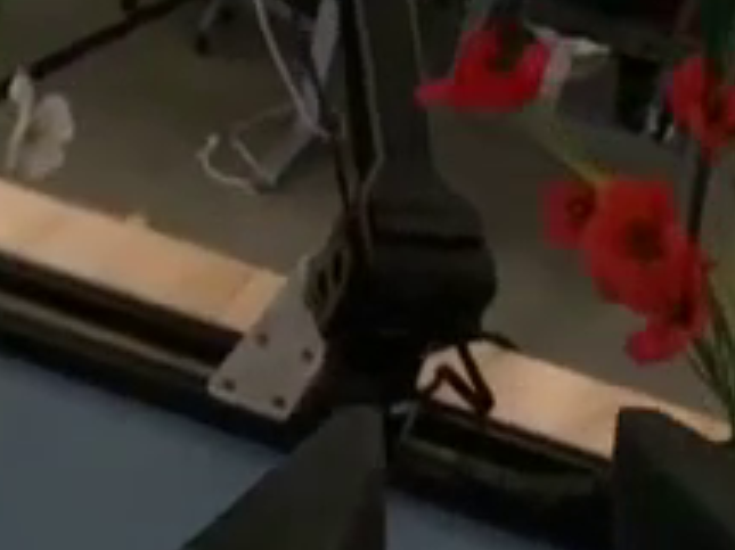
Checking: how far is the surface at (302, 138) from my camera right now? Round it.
Roughly 313 centimeters.
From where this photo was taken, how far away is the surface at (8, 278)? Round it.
Roughly 70 centimeters.
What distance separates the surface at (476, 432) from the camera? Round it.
Roughly 65 centimeters.
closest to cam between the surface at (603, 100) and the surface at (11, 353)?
The surface at (11, 353).
